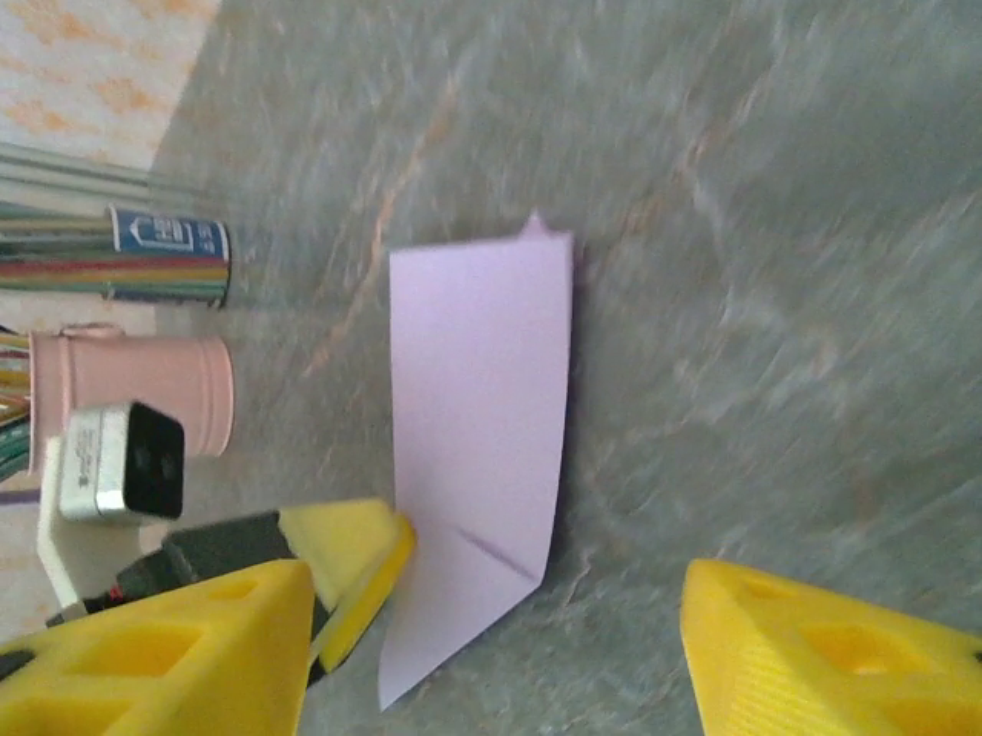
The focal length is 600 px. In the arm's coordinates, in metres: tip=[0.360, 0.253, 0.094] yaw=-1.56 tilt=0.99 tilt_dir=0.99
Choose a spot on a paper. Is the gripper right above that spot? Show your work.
Paper: at (482, 310)
Going straight down, the gripper lands at: (748, 518)
Gap right in the picture: about -0.093 m
Gap up in the picture: about 0.056 m
Picture right, in the arm's axes = (cos(yaw), sin(yaw)) = (cos(-1.56), sin(-1.56)) = (0.011, -1.000)
Picture up, in the arm's axes = (-sin(yaw), cos(yaw)) = (1.000, 0.011)
Move = gap right * picture right + gap up * picture up = -0.093 * (0.011, -1.000) + 0.056 * (1.000, 0.011) = (0.055, 0.094) m
New position = tip + move = (0.360, 0.253) + (0.055, 0.094) = (0.415, 0.347) m
Distance to move = sqrt(0.055^2 + 0.094^2) = 0.109 m
Lined up (within 0.02 m)? 0.109 >= 0.02, so no
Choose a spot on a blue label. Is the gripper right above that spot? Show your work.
Blue label: at (138, 230)
Going straight down, the gripper lands at: (748, 518)
Gap right in the picture: about -0.383 m
Gap up in the picture: about 0.131 m
Picture right, in the arm's axes = (cos(yaw), sin(yaw)) = (cos(-1.56), sin(-1.56)) = (0.011, -1.000)
Picture up, in the arm's axes = (-sin(yaw), cos(yaw)) = (1.000, 0.011)
Move = gap right * picture right + gap up * picture up = -0.383 * (0.011, -1.000) + 0.131 * (1.000, 0.011) = (0.127, 0.384) m
New position = tip + move = (0.360, 0.253) + (0.127, 0.384) = (0.487, 0.637) m
Distance to move = sqrt(0.127^2 + 0.384^2) = 0.404 m
Lined up (within 0.02 m)? 0.404 >= 0.02, so no
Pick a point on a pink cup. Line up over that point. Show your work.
Pink cup: at (83, 367)
Going straight down, the gripper lands at: (748, 518)
Gap right in the picture: about -0.375 m
Gap up in the picture: about 0.040 m
Picture right, in the arm's axes = (cos(yaw), sin(yaw)) = (cos(-1.56), sin(-1.56)) = (0.011, -1.000)
Picture up, in the arm's axes = (-sin(yaw), cos(yaw)) = (1.000, 0.011)
Move = gap right * picture right + gap up * picture up = -0.375 * (0.011, -1.000) + 0.040 * (1.000, 0.011) = (0.036, 0.375) m
New position = tip + move = (0.360, 0.253) + (0.036, 0.375) = (0.396, 0.628) m
Distance to move = sqrt(0.036^2 + 0.375^2) = 0.377 m
Lined up to begin with (within 0.02 m)? 0.377 >= 0.02, so no
